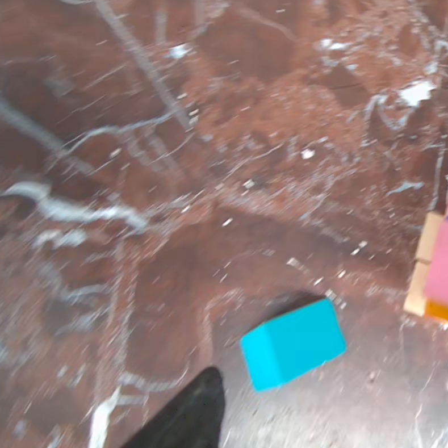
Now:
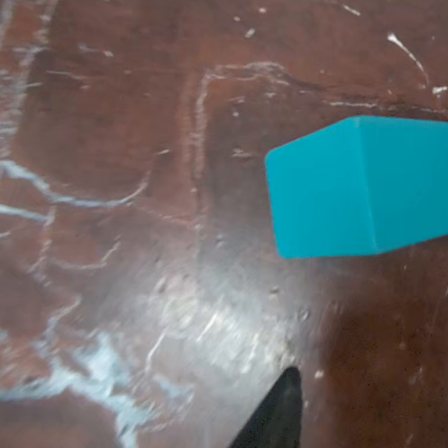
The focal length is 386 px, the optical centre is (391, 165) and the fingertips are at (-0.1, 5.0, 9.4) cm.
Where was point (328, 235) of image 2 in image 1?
[276, 375]
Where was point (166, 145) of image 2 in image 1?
[193, 347]
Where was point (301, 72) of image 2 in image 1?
[250, 291]
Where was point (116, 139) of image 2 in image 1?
[170, 350]
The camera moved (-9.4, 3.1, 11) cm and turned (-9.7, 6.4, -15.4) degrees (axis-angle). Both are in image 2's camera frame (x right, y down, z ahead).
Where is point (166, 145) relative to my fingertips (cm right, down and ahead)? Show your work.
Same point in image 1: (193, 347)
Lens distortion: small, but non-square pixels can throw off triangulation
Estimated depth ~ 11.6 cm
Right of the camera = (x - centre x) * depth / focal length = (166 - 391) * 11.6 / 386 = -6.8 cm
Down from the camera = (y - centre y) * depth / focal length = (145 - 165) * 11.6 / 386 = -0.6 cm
Offset = (right, down, depth) - fingertips = (-6.8, -0.6, 11.6) - (-0.1, 5.0, 9.4) = (-6.7, -5.6, 2.2) cm
Between the fingers? no
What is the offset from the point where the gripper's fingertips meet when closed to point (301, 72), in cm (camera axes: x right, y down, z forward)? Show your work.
Same point in image 1: (250, 291)
Lens distortion: small
With the camera's turn undone = (250, 291) rotated by (9.7, -6.4, 15.4) degrees = (184, 179)
Disparity in x = 184 - 301 = -117 px
Pixels from centre = 184 - 391 = -207 px
Depth = (focal length * move right - pixels from centre * move ahead) / disparity = (386 * (-9.4) - (-207) * 11) / (-117) = (-3628.4 - (-2277)) / (-117) = -1351.4 / (-117) = 11.6 cm
Right of the camera ~ -2.7 cm
Down from the camera ~ -2.6 cm
Offset = (right, down, depth) - fingertips = (-2.7, -2.6, 11.6) - (-0.1, 5.0, 9.4) = (-2.6, -7.6, 2.2) cm
Between the fingers? no
